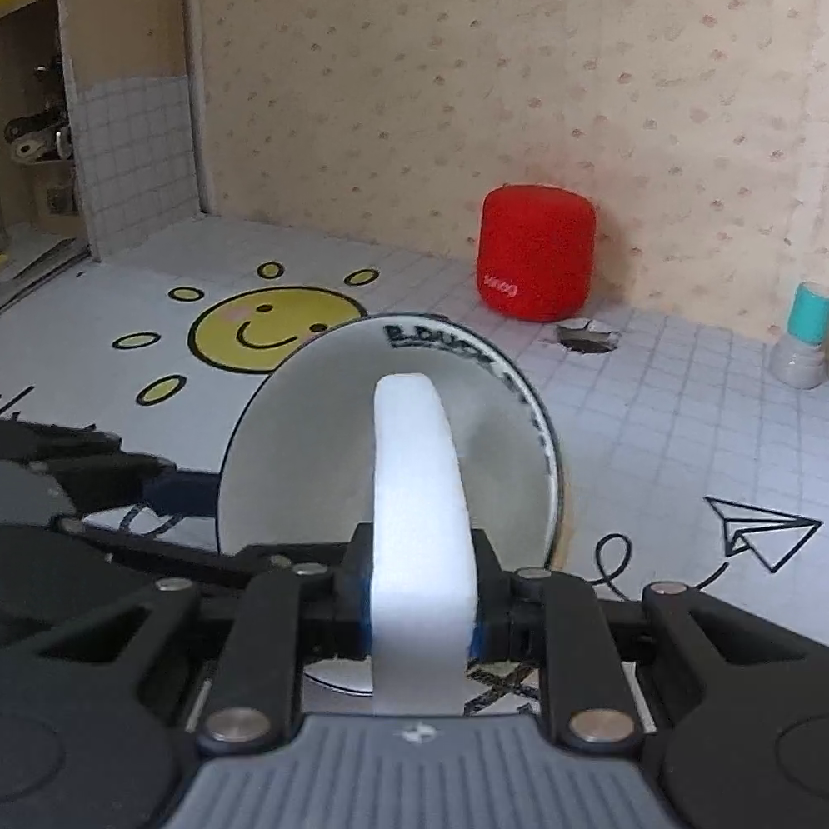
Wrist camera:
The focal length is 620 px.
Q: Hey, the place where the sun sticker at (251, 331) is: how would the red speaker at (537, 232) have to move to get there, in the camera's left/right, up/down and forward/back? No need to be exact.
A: Left: 186 mm, down: 61 mm and forward: 20 mm
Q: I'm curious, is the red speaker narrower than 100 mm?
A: Yes
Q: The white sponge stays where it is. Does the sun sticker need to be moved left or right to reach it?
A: Right
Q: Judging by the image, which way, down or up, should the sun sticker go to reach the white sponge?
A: Down
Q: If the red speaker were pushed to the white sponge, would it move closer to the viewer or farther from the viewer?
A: Closer
